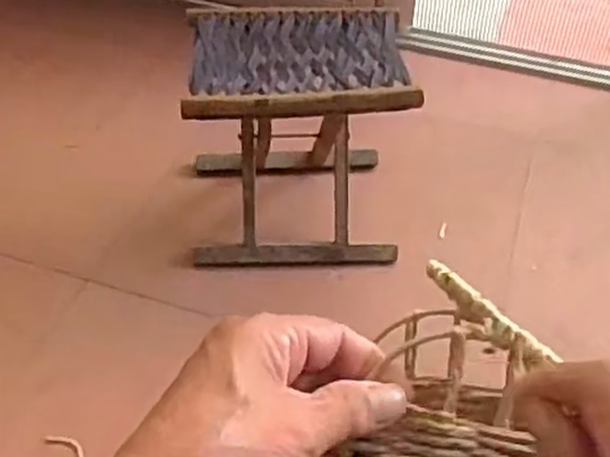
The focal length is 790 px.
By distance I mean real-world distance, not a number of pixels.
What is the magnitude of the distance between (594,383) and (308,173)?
105.1 centimetres

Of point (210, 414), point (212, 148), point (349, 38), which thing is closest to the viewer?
point (210, 414)

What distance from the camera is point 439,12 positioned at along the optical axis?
1961 millimetres

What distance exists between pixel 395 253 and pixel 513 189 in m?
0.296

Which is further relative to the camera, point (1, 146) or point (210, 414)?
point (1, 146)

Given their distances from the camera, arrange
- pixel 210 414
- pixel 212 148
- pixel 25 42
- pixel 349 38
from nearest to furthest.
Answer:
pixel 210 414 < pixel 349 38 < pixel 212 148 < pixel 25 42

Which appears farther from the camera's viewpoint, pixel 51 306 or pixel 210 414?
pixel 51 306

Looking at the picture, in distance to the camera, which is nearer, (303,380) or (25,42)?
(303,380)

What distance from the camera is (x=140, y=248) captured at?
1.225m

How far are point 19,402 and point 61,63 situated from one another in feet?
2.644

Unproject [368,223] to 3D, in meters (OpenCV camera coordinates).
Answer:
(0.102, -0.007, 1.268)

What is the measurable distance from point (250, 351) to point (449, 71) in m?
1.299

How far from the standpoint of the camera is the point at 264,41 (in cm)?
112.3

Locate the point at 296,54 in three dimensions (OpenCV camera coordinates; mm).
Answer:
(-12, -242, 1102)

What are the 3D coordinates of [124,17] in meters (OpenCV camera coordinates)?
(-0.389, -0.457, 1.702)

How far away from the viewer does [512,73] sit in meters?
1.550

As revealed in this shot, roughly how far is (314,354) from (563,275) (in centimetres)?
87.8

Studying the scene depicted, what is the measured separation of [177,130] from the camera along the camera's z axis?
1447 mm

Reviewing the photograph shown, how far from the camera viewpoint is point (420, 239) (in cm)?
126.0

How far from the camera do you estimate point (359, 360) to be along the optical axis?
377 millimetres

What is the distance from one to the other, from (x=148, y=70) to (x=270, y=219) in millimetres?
511

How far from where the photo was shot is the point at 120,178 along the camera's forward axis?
4.465ft

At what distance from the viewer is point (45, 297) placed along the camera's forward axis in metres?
1.148
